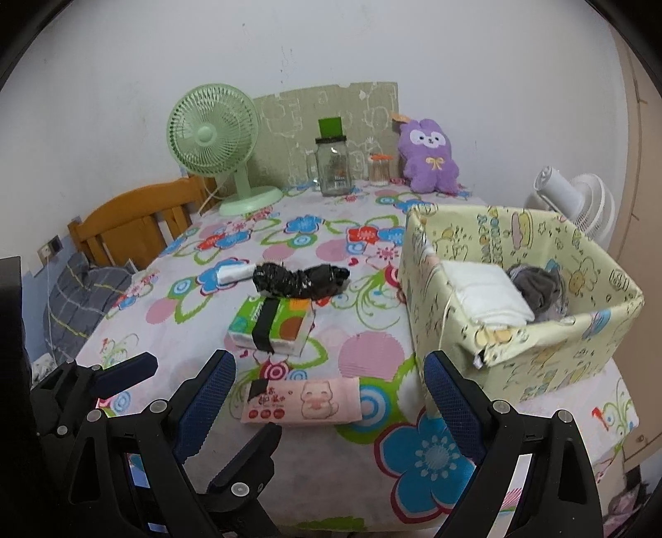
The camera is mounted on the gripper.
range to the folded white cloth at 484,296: 16.1 cm
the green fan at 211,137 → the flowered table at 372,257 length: 39.8 cm
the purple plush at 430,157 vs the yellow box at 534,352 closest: the yellow box
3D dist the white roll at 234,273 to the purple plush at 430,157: 48.5 cm
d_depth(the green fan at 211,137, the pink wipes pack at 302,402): 23.7 cm
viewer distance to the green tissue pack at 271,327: 22.3 cm
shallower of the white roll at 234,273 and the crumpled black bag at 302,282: the crumpled black bag
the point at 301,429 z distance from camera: 16.6 cm
